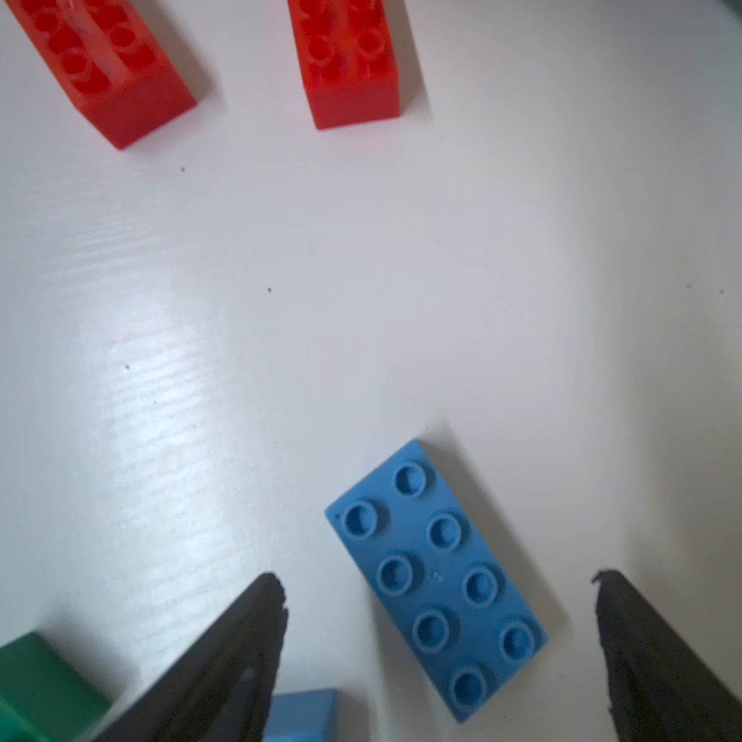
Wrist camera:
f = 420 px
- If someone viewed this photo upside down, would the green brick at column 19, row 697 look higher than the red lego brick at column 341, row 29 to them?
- Yes.
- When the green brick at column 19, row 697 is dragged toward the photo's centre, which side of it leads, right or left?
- Right.
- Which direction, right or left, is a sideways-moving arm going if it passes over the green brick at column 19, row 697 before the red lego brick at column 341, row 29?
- Right.
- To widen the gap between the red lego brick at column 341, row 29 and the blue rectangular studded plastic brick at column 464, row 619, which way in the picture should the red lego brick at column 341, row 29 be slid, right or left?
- Left.
